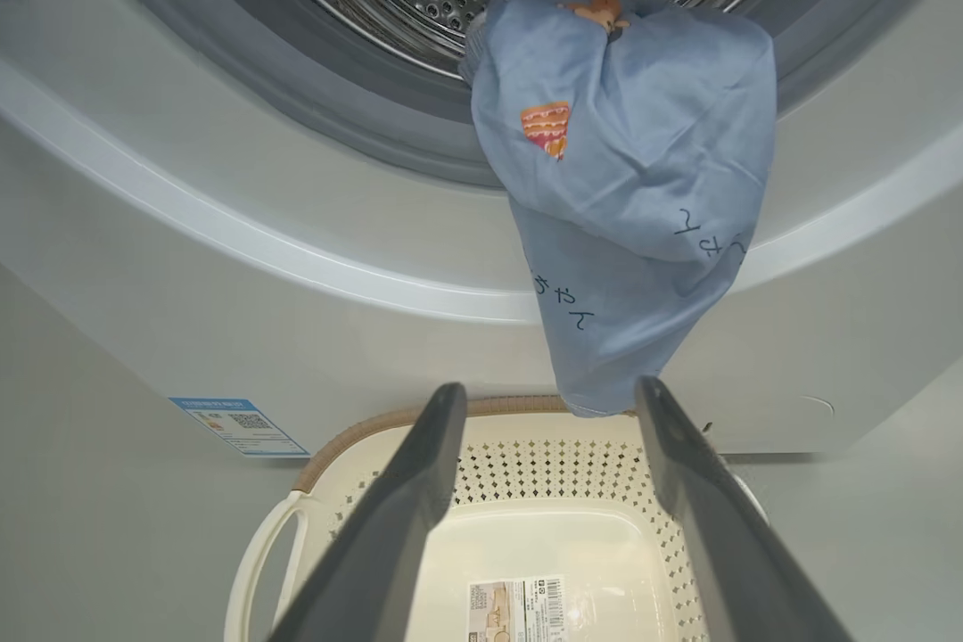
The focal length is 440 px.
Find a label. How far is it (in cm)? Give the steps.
Pixel: (515, 604)
Edge pixels: (468, 609), (564, 609)
Apparent size = 564 − 468 = 96 px
True size ≈ 7.8 cm
Depth = focal length × true size ÷ apparent size = 440 × 7.8 ÷ 96 = 35.8 cm
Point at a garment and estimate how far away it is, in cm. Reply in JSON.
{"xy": [622, 103], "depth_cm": 16.7}
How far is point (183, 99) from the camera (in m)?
0.191
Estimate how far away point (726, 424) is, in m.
0.364
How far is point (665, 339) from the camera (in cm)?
22.8
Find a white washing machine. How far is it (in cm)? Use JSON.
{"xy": [238, 197], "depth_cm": 22.2}
